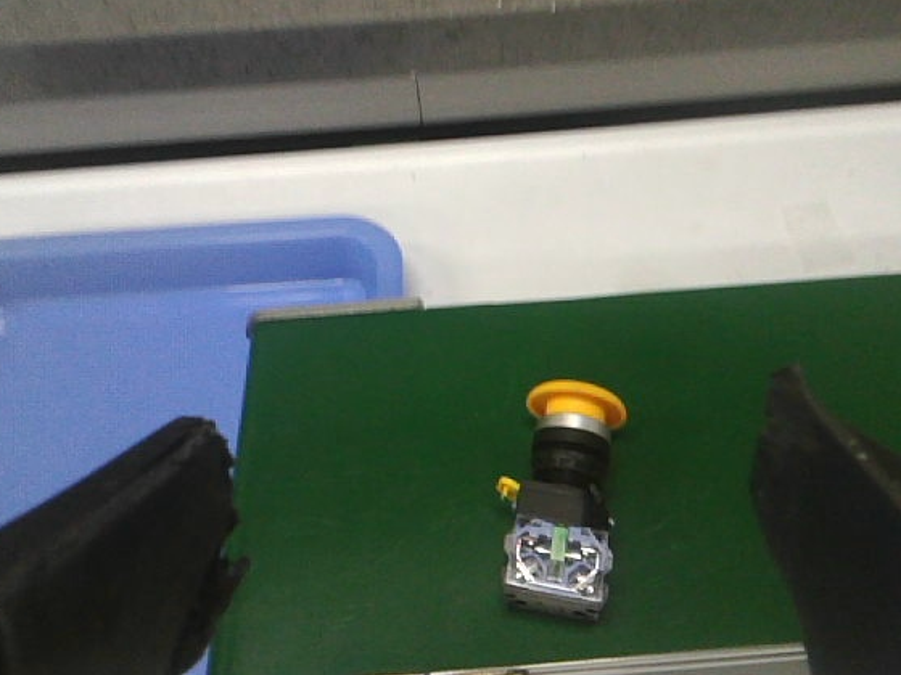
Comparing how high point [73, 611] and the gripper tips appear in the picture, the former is lower.
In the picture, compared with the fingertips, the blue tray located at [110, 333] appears higher.
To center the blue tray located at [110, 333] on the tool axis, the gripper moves 19 centimeters to the left and 10 centimeters down.
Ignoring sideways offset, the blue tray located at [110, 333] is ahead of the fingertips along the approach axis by 28 centimeters.
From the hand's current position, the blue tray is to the left.
